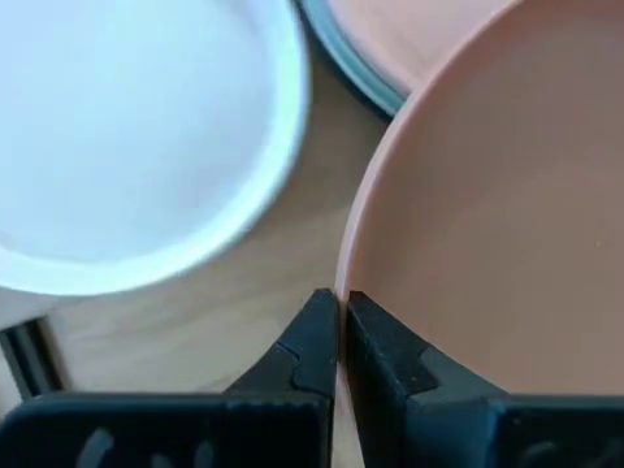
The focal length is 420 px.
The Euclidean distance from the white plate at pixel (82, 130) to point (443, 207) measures 15.7 cm.
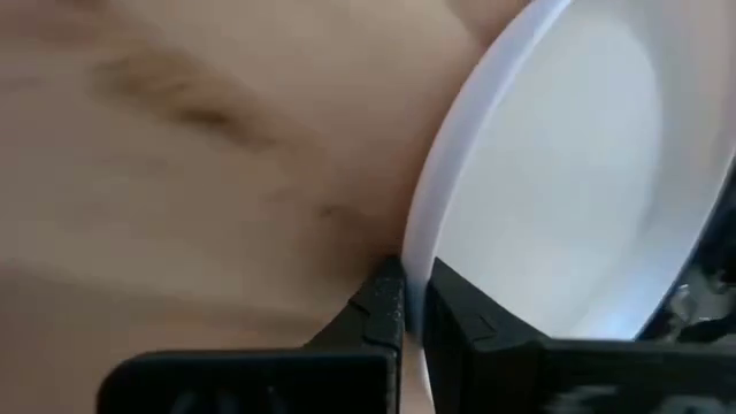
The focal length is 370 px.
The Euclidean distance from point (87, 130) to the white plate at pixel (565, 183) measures 14.5 cm.
